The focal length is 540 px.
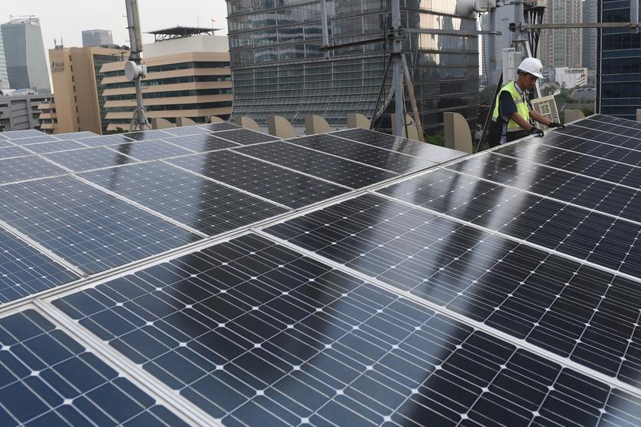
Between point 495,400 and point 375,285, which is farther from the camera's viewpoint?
point 375,285

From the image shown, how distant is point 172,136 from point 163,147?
1.88 m

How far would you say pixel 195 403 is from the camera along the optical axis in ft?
10.8

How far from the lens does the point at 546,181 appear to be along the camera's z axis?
925 centimetres

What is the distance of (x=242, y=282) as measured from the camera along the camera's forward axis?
489 cm

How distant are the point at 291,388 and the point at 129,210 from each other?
442 cm

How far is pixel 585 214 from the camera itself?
783 cm

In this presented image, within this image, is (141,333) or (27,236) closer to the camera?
(141,333)

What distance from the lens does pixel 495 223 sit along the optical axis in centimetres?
701

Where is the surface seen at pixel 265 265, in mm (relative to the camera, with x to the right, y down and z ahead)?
(-536, 508, 5263)

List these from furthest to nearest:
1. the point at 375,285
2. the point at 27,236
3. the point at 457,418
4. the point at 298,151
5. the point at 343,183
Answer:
the point at 298,151
the point at 343,183
the point at 27,236
the point at 375,285
the point at 457,418

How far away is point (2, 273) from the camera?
508 centimetres

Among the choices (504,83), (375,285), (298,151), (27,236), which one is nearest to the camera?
(375,285)

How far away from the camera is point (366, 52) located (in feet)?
257

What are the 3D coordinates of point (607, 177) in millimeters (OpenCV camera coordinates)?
(5330, -668, 9967)

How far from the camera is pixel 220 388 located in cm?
346

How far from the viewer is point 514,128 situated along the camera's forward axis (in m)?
13.5

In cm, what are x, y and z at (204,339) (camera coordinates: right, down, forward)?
(-85, 93, 397)

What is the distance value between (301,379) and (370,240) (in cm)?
272

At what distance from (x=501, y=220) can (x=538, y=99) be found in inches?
328

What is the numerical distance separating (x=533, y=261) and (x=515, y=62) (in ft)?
31.1

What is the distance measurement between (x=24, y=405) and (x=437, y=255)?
161 inches
